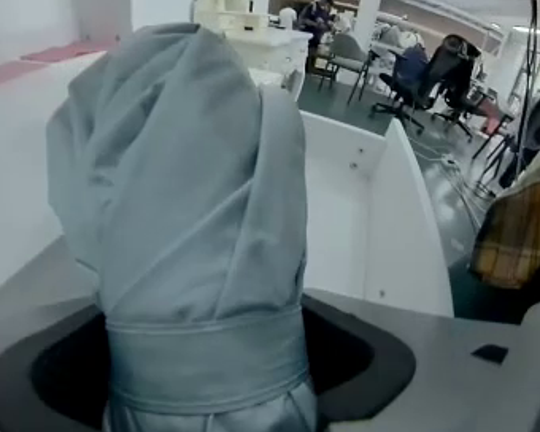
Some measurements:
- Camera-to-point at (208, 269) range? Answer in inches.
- 2.8 inches.
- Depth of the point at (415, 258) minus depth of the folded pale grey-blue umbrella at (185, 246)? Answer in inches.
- 4.8 inches.
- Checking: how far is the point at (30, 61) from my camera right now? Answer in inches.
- 10.7 inches.
